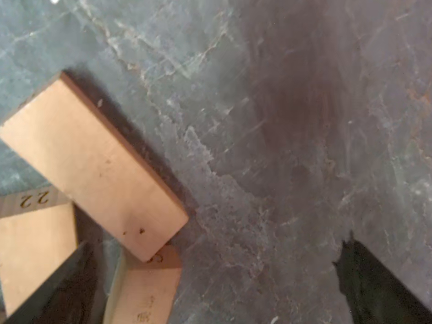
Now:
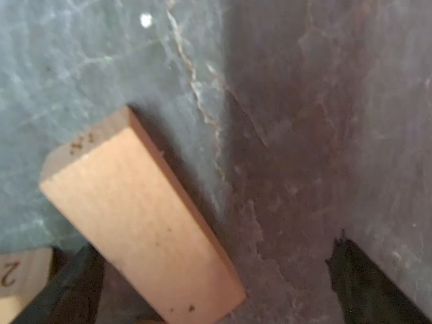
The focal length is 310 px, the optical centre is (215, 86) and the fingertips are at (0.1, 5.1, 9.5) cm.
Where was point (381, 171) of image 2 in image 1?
[301, 80]
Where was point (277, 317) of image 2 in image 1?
[250, 225]
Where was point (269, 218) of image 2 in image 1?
[212, 139]
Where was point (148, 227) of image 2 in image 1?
[90, 160]
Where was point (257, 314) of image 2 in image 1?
[230, 226]
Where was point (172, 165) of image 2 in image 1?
[108, 108]
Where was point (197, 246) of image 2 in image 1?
[135, 175]
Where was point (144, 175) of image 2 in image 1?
[78, 116]
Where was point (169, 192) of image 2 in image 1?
[101, 129]
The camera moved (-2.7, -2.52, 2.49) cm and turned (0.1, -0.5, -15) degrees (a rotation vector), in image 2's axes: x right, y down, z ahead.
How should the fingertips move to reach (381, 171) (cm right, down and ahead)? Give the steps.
In image 1: (301, 80)
Lens distortion: small
Without the rotation = (301, 80) rotated by (-0.1, 0.5, 15) degrees = (302, 103)
Disparity in x = 302 - 381 = -79 px
Pixels from centre = 302 - 215 = 87 px
Depth = (focal length × move right - pixels from centre × move ahead) / disparity = (310 × (-2.7) - 87 × 2.49) / (-79) = (-837 - 216.63) / (-79) = -1053.63 / (-79) = 13.3 cm
Right of the camera ≈ 7.1 cm
Down from the camera ≈ 3.4 cm
Offset = (right, down, depth) - fingertips = (7.1, 3.4, 13.3) - (0.1, 5.1, 9.5) = (7.0, -1.7, 3.8) cm
Would closing now pinch that exact spot? no
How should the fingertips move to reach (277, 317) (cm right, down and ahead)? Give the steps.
In image 1: (250, 225)
Lens distortion: small
Without the rotation = (250, 225) rotated by (-0.1, 0.5, 15) degrees = (215, 230)
Disparity in y = 230 - 317 = -87 px
Pixels from centre = 230 - 86 = 144 px
Depth = (focal length × move down - pixels from centre × move ahead) / disparity = (310 × (-2.52) - 144 × 2.49) / (-87) = (-781.2 - 358.56) / (-87) = -1139.76 / (-87) = 13.1 cm
Right of the camera ≈ 2.7 cm
Down from the camera ≈ 9.1 cm
Offset = (right, down, depth) - fingertips = (2.7, 9.1, 13.1) - (0.1, 5.1, 9.5) = (2.6, 4.0, 3.6) cm
Would closing now pinch that exact spot? no
